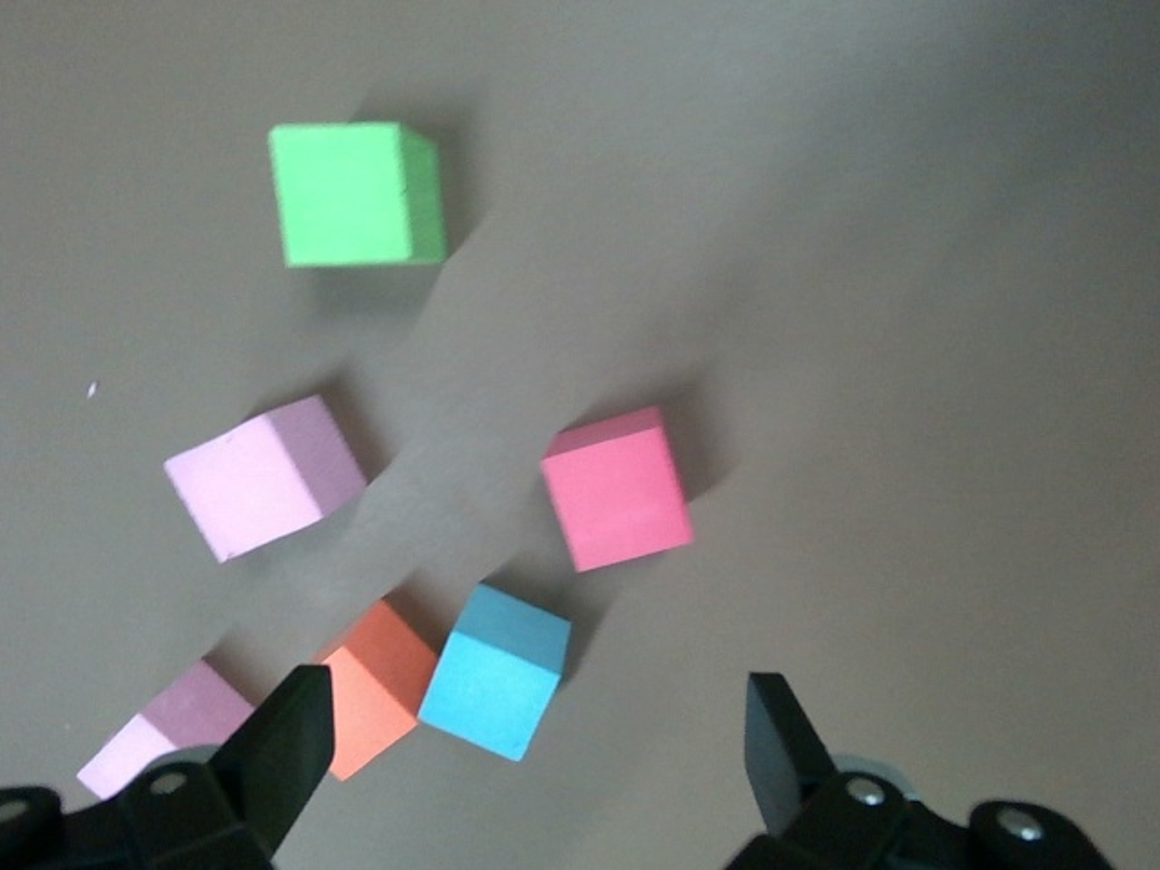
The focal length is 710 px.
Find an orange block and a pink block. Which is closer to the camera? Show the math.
Orange block: pixel (381, 662), depth ≈ 39.2 cm
Pink block: pixel (609, 470), depth ≈ 33.7 cm
Depths: 33.7 < 39.2
Closer to the camera: pink block
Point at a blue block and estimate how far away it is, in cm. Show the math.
Position in the image: (501, 662)
Edges: (469, 739), (528, 603)
Size in the image = √((528 - 469)² + (739 - 603)²) = 148 px
True size ≈ 8.0 cm
Distance = focal length × true size / size in the image = 710 × 8.0 / 148 = 38.4 cm
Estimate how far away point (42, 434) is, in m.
0.42
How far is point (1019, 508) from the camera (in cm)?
38.5
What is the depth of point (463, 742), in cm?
44.5
